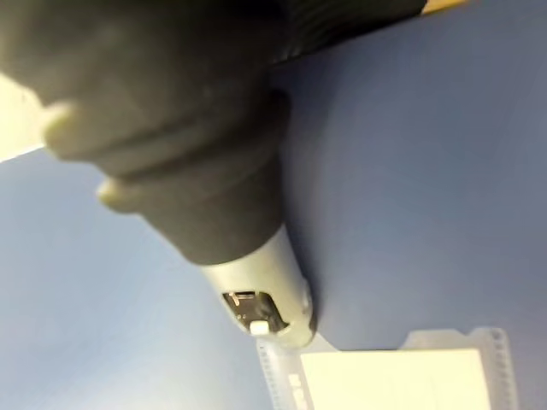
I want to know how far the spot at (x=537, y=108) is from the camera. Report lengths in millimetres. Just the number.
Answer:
138
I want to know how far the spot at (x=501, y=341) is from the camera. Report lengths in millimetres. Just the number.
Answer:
165
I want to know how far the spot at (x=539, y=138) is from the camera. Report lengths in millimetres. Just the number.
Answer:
139
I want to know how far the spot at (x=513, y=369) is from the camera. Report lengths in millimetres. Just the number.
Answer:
167
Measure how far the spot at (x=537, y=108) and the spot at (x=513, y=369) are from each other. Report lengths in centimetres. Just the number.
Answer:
16.5
